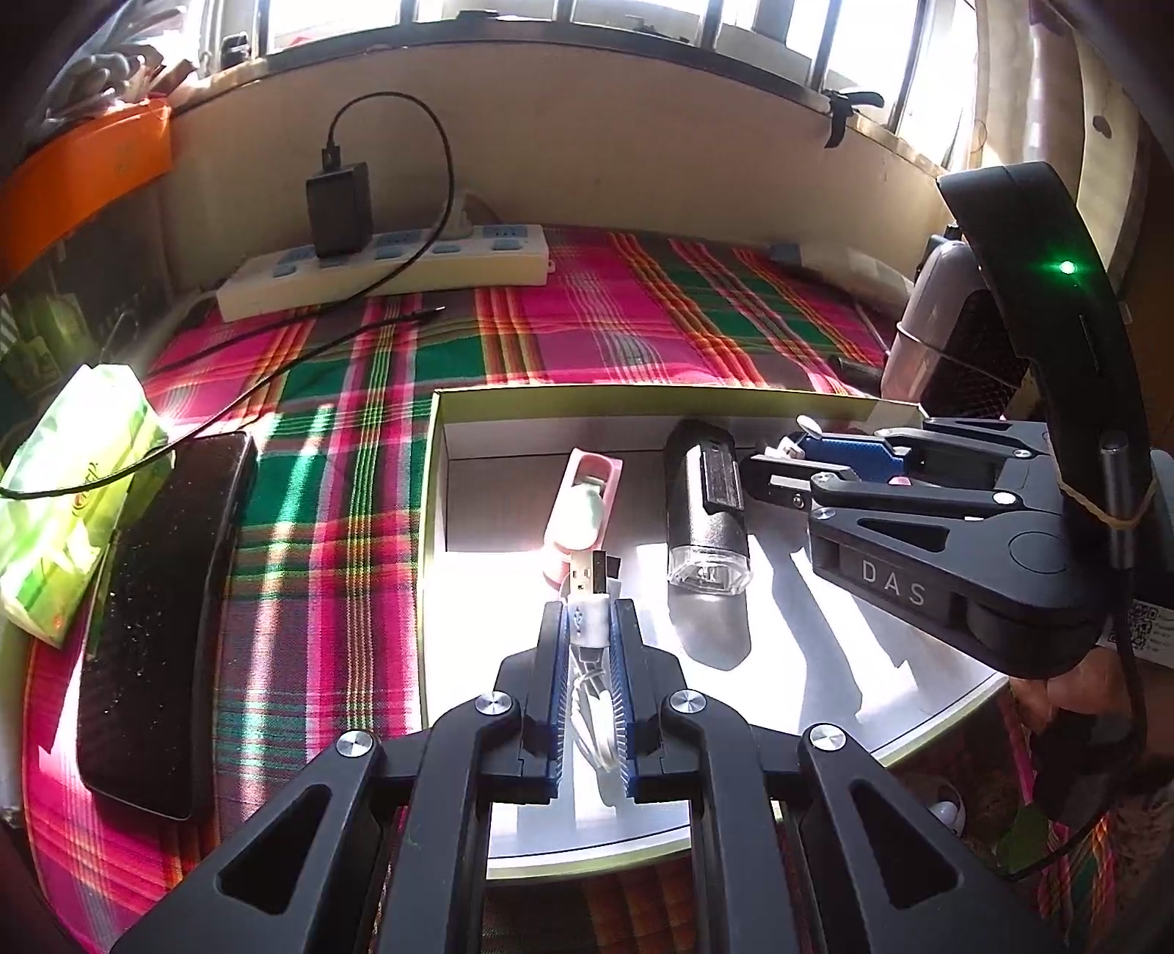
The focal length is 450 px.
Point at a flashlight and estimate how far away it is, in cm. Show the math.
Location: (703, 488)
Edge pixels: (667, 509), (743, 506)
Apparent size = sqrt((743 - 667)^2 + (509 - 506)^2) = 76 px
True size ≈ 2.7 cm
Depth = focal length * true size / apparent size = 450 * 2.7 / 76 = 16.0 cm
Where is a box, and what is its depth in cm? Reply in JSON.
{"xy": [797, 654], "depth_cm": 14.0}
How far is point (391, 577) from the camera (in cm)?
14.2
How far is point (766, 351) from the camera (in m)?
0.269
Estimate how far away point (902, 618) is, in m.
0.086
